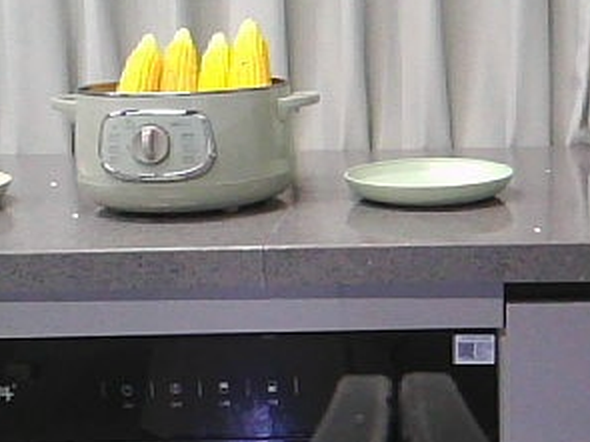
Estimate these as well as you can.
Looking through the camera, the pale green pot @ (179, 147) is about 102.4 centimetres away.
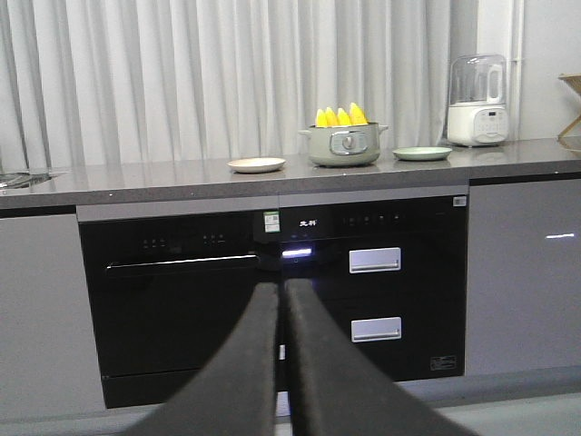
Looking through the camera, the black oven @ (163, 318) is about 137.4 centimetres away.
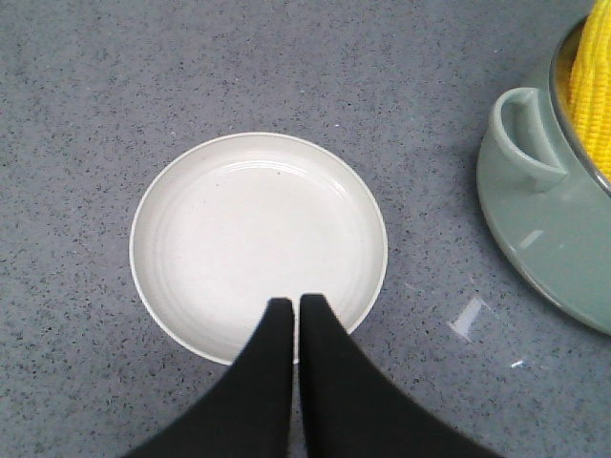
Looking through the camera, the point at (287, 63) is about 49.0 centimetres away.
